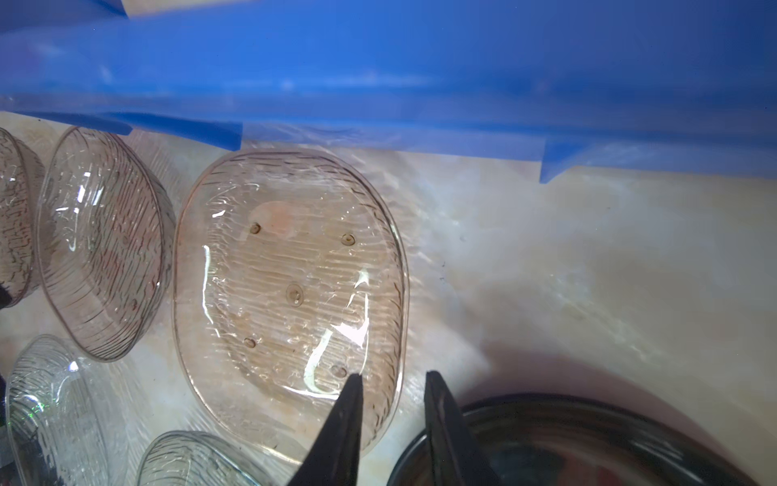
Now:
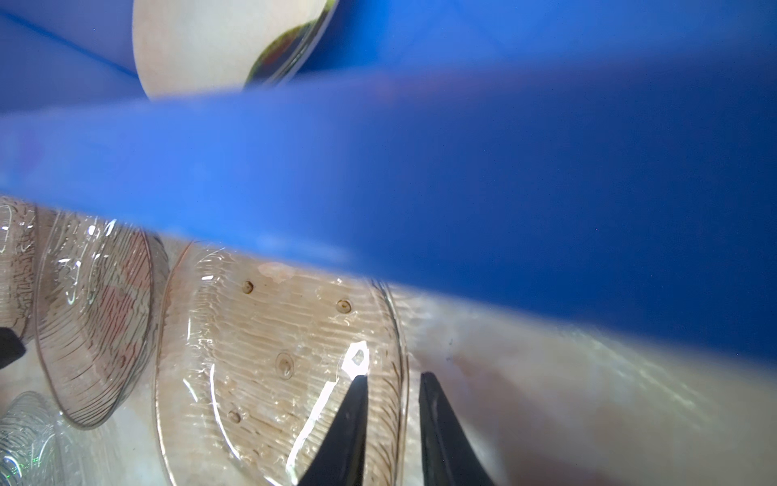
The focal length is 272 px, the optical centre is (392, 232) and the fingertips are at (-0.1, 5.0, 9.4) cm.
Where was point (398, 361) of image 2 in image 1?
[400, 281]
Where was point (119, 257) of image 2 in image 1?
[119, 206]
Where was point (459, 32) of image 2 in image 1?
out of view
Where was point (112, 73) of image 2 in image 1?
[95, 13]
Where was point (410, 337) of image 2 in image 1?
[410, 262]
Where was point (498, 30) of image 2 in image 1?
out of view
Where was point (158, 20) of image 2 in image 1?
out of view
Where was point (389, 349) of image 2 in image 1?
[391, 273]
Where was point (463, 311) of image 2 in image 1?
[454, 235]
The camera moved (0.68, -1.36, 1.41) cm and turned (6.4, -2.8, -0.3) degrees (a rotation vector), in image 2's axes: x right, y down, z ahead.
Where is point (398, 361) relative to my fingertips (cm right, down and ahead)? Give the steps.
Match in image 1: (400, 281)
Lens distortion: small, but non-square pixels can throw off triangulation
Depth by eye ~ 11.7 cm
Right of the camera ~ 0.3 cm
Down from the camera ~ 5.2 cm
From the fingertips = (right, down, depth) - fingertips = (0.3, 5.2, 11.7) - (-0.1, 5.0, 9.4) = (0.4, 0.2, 2.3) cm
Between the fingers? no
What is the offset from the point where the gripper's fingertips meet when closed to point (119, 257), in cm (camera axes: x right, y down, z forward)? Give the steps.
Match in image 1: (119, 206)
Lens distortion: small
Corrected for the turn = (119, 206) rotated by (-6.4, 2.8, 0.3) degrees = (146, 236)
Disparity in x = 146 - 119 = 27 px
Pixels from centre = 146 - 392 = -246 px
Depth = (focal length * move right - pixels from centre * move ahead) / disparity = (272 * 0.68 - (-246) * 1.41) / 27 = (184.96 - (-346.86)) / 27 = 531.82 / 27 = 19.7 cm
Right of the camera = (x - centre x) * depth / focal length = (119 - 392) * 19.7 / 272 = -19.8 cm
Down from the camera = (y - centre y) * depth / focal length = (257 - 232) * 19.7 / 272 = 1.8 cm
From the fingertips = (right, down, depth) - fingertips = (-19.8, 1.8, 19.7) - (-0.1, 5.0, 9.4) = (-19.7, -3.2, 10.3) cm
Between the fingers? no
